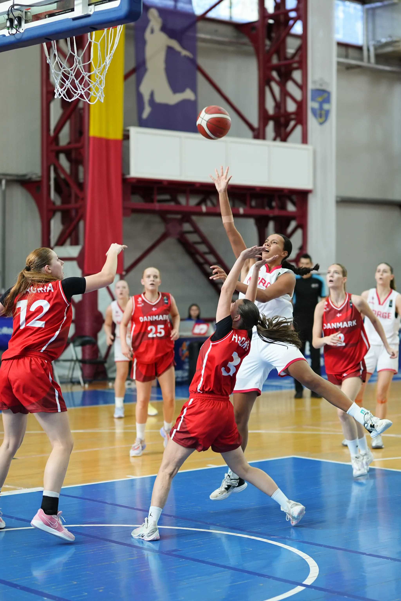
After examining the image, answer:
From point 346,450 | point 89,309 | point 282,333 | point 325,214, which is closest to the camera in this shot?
point 282,333

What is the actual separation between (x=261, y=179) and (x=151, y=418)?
12.4 meters

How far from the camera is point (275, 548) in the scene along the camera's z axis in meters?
9.00

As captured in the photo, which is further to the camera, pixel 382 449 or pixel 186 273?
pixel 186 273

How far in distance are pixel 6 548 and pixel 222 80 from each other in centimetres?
2813

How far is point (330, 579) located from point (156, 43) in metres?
23.2

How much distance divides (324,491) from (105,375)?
17.5 meters

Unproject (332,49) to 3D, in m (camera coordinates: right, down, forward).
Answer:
(2.92, -5.55, 33.66)

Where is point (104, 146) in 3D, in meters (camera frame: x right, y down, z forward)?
(-1.76, -2.83, 27.98)

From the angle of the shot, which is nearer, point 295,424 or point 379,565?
point 379,565

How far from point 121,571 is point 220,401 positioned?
4.65ft

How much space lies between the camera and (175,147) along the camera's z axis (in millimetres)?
29664

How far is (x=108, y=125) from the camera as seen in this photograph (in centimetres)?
2793

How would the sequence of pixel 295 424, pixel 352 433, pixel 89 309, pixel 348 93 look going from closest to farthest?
pixel 352 433 → pixel 295 424 → pixel 89 309 → pixel 348 93

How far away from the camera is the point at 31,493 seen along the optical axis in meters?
11.9

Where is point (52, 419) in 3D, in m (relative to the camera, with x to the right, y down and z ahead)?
(-0.89, 0.72, 9.19)

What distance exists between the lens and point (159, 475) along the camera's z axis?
30.2 feet

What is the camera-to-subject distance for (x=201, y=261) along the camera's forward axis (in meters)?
36.5

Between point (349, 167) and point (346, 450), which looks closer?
point (346, 450)

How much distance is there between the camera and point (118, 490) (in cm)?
1206

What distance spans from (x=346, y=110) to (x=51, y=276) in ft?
106

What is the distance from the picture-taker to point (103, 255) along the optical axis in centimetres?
2777

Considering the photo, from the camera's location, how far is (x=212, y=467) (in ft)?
45.5
